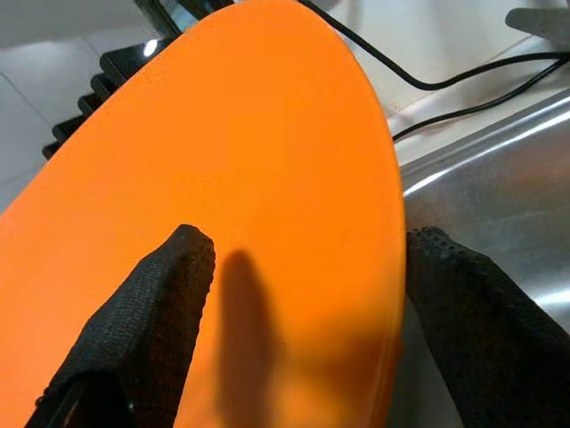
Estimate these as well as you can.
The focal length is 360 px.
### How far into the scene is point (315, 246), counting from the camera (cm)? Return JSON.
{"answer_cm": 10.1}

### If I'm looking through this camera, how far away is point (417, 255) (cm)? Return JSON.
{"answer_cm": 8.4}

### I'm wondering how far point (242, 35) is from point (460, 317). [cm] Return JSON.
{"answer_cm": 13.6}

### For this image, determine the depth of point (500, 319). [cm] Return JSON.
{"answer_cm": 6.4}

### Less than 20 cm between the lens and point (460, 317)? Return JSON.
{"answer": true}

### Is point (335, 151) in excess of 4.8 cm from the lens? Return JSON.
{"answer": true}

